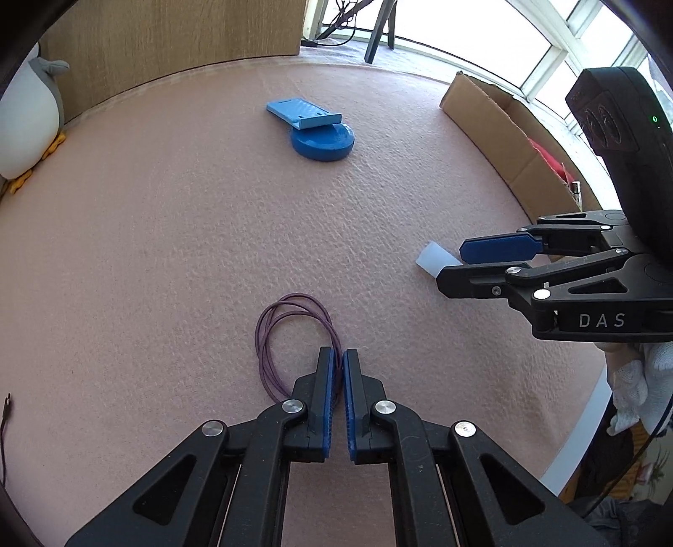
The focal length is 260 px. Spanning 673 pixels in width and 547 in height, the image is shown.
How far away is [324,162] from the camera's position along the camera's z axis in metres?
0.178

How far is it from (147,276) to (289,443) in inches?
4.83

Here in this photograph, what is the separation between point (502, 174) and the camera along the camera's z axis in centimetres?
23.4

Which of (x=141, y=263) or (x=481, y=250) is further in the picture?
(x=481, y=250)

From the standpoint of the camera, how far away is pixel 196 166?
0.154m

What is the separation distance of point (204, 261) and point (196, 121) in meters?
0.149

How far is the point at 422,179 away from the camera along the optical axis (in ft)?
0.644

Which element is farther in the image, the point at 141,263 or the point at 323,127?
the point at 323,127

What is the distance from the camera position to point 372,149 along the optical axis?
0.646 feet

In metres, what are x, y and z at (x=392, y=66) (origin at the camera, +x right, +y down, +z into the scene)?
(0.093, -0.378, 0.318)

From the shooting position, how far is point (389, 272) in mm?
155

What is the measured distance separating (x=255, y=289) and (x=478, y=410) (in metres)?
0.153

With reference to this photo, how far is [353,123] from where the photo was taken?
8.17 inches

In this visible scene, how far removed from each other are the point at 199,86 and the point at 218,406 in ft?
1.044

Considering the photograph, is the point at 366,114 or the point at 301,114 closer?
the point at 301,114

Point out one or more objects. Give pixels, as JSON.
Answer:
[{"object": "purple cord", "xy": [290, 333]}]

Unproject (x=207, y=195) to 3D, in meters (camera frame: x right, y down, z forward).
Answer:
(-0.086, -0.060, 0.147)

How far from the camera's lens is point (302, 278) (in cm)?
14.1
